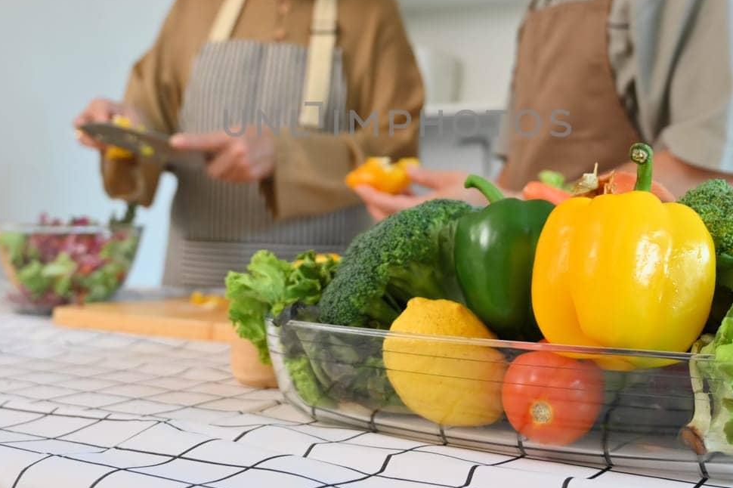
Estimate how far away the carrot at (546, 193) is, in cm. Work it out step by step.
Edges: (523, 188), (570, 197)
True span: about 3.1 cm
Span in the image = sqrt((570 - 523)^2 + (197 - 188)^2) = 48 px
Focal length: about 880 px
Distance from the camera = focal length * true span / span in the image = 880 * 3.1 / 48 = 56.8 cm
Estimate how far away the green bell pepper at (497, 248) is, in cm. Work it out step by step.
Edges: (514, 198), (499, 338)
True span: about 8.0 cm
Span in the image = sqrt((514 - 499)^2 + (338 - 198)^2) = 141 px
Distance from the camera = focal length * true span / span in the image = 880 * 8.0 / 141 = 49.9 cm
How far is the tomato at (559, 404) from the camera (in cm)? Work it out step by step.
Edges: (501, 395), (604, 394)
True span: about 5.1 cm
Span in the image = sqrt((604 - 501)^2 + (395 - 394)^2) = 103 px
Distance from the camera = focal length * true span / span in the image = 880 * 5.1 / 103 = 43.6 cm
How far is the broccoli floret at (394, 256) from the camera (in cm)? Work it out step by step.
Edges: (318, 320), (471, 205)
True span: about 11.6 cm
Span in the image = sqrt((471 - 318)^2 + (320 - 205)^2) = 191 px
Distance from the camera = focal length * true span / span in the image = 880 * 11.6 / 191 = 53.4 cm
